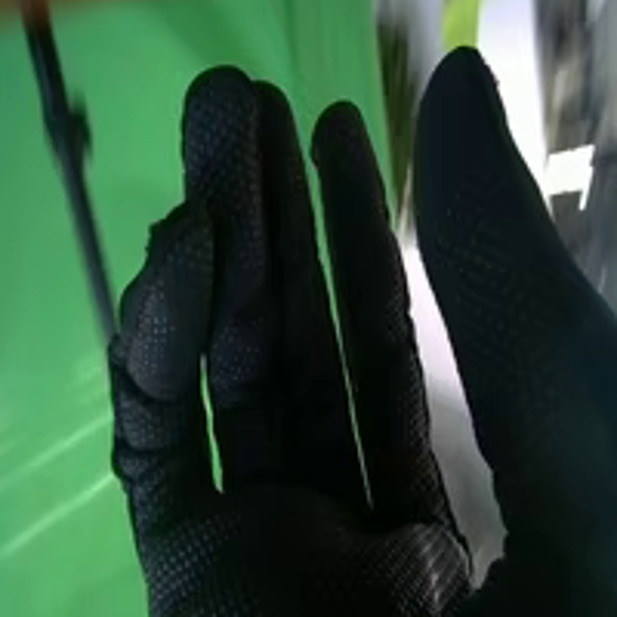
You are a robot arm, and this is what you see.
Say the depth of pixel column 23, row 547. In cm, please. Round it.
106

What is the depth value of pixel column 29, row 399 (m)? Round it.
1.04

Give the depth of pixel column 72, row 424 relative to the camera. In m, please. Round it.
1.08

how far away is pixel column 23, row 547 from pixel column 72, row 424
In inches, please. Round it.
10

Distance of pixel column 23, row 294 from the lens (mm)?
1017

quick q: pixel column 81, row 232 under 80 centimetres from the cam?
Yes.

